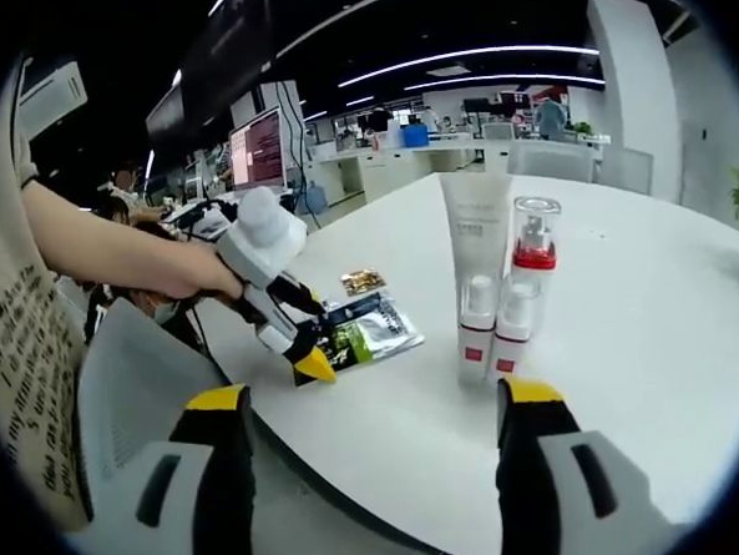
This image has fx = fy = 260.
Comparing the spot at pixel [540, 87] and the spot at pixel [373, 270], the more distant object is the spot at pixel [540, 87].
Comparing the spot at pixel [441, 87] and the spot at pixel [262, 314], the more distant object is the spot at pixel [441, 87].
Looking through the camera, the spot at pixel [385, 371] is about 271 millimetres away.
The straight-line distance between the spot at pixel [540, 87] and the spot at pixel [385, 371] is 5939 millimetres.
Relative to the camera, the spot at pixel [364, 353] sits at a depth of 297 millimetres.
From the viewpoint of this photo, the spot at pixel [578, 288] is 294 millimetres away.
The estimated distance from the spot at pixel [441, 87] to the spot at pixel [578, 288] is 5698 millimetres.
